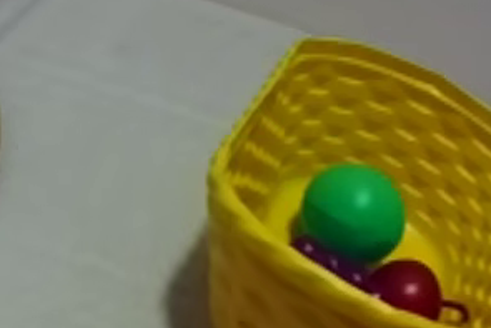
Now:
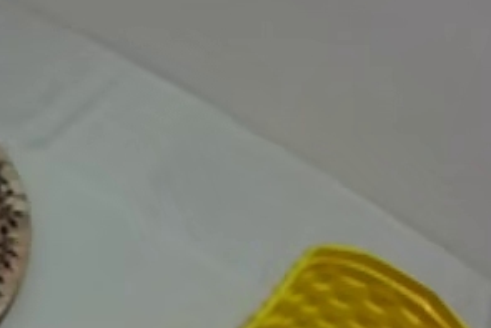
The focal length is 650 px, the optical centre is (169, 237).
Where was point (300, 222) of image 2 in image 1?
hidden
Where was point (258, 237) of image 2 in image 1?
[239, 87]
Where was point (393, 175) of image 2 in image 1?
[362, 16]
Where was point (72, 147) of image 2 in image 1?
[26, 38]
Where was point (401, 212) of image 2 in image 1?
hidden
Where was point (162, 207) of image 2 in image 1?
[131, 73]
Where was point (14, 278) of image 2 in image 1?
out of view
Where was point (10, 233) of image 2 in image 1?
out of view
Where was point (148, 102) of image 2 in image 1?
out of view
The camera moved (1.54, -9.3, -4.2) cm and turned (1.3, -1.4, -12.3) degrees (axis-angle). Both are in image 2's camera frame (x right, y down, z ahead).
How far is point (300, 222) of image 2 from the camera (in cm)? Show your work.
In image 1: hidden, so can't triangulate
Estimated depth ≈ 58.4 cm
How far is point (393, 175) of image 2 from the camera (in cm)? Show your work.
In image 1: (362, 16)
Lens distortion: too large to triangulate
Estimated depth ≈ 63.0 cm
